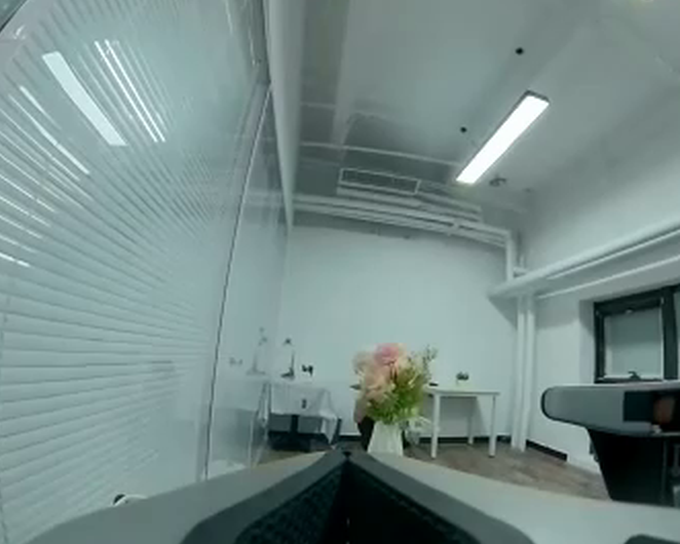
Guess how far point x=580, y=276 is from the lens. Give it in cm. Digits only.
271

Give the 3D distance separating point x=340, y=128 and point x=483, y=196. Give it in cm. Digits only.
194

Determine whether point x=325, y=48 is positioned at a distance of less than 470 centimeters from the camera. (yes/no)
yes

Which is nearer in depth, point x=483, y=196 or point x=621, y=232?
point x=621, y=232

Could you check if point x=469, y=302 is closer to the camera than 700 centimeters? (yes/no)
yes

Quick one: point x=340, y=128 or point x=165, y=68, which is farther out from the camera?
point x=340, y=128

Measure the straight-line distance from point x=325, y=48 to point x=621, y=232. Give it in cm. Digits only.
311

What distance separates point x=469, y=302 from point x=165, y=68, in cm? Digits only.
378

